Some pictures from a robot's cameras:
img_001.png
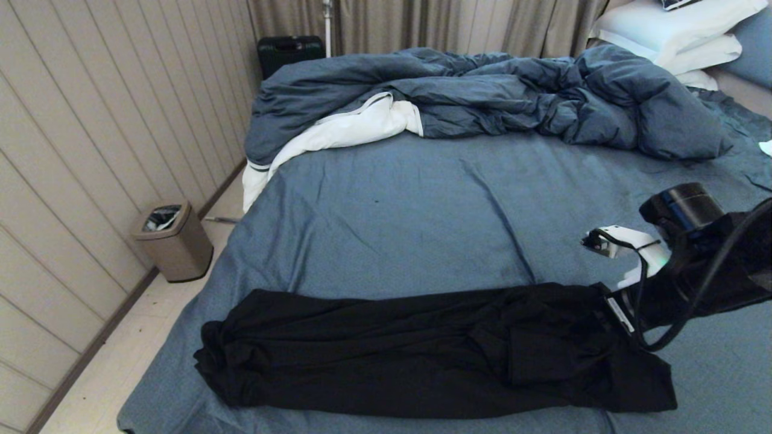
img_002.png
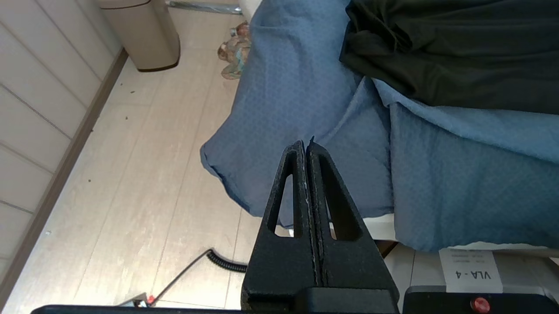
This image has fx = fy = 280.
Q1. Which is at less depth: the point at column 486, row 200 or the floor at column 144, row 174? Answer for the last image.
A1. the point at column 486, row 200

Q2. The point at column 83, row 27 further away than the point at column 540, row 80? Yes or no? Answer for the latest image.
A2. yes

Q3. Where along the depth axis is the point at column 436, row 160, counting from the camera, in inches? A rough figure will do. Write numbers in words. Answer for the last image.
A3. twelve inches

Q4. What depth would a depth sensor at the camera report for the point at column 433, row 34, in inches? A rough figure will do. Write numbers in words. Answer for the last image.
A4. eleven inches

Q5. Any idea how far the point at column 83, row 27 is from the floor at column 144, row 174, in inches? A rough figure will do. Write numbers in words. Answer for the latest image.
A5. twenty-three inches

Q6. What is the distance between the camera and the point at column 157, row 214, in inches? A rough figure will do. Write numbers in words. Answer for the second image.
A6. thirty-seven inches

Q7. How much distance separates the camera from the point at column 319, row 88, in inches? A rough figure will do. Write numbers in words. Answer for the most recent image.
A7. twelve inches

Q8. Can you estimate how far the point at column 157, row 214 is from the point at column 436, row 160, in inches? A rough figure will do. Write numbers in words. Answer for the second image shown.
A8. thirty-five inches

